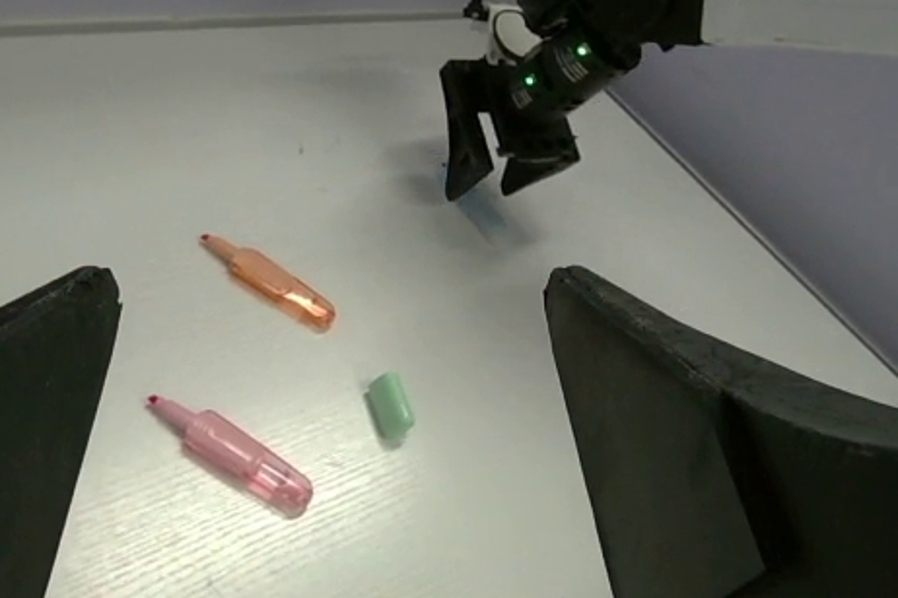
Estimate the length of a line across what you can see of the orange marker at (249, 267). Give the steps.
Actual size: about 11.7 cm
Opposite edges: (204, 235), (330, 323)
Size in pixels = sqrt((330 - 204)^2 + (323 - 235)^2) = 154 px
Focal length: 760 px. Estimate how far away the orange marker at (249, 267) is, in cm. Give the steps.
Depth = focal length * actual size / size in pixels = 760 * 11.7 / 154 = 57.7 cm
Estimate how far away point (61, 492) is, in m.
0.12
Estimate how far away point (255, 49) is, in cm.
78.3
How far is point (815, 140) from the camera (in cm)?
81.1
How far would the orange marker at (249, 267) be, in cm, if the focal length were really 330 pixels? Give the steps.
Depth = focal length * actual size / size in pixels = 330 * 11.7 / 154 = 25.1 cm
